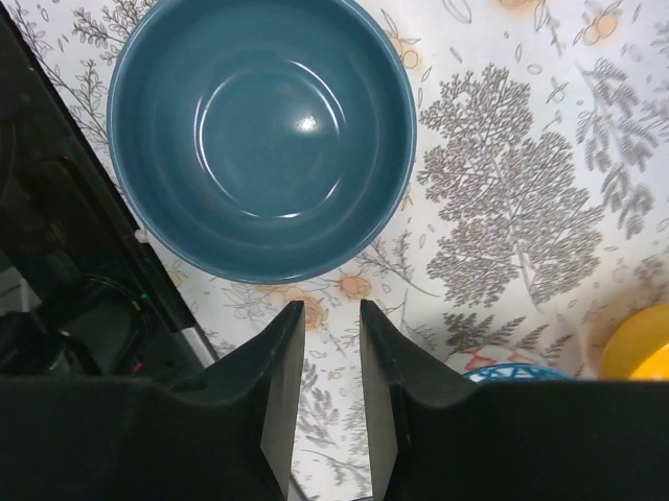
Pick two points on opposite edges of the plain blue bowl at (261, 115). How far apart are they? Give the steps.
Physical span ≈ 11.5 cm
Opposite edges: (110, 141), (414, 141)
Apparent span = 414 − 110 = 304 px
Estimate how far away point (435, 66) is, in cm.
21.1
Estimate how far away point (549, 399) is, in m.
0.033
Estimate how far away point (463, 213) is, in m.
0.244
